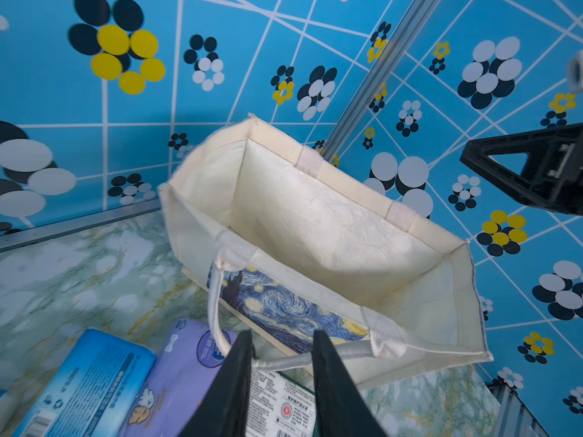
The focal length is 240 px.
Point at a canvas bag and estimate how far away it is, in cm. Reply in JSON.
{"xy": [315, 254], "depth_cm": 39.5}
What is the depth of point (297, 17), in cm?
42.0
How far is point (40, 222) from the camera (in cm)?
41.9
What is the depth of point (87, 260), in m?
0.398
